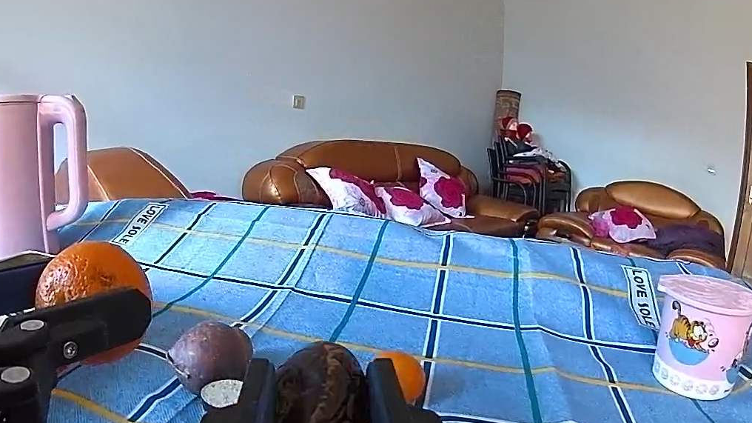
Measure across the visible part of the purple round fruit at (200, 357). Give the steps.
Physical size ≈ 5.2 cm
Endpoints: (171, 367), (251, 341)
Size in pixels = √((251 − 171)² + (367 − 341)²) = 84 px
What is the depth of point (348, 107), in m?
3.166
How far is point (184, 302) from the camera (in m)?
0.410
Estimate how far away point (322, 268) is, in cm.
47.7
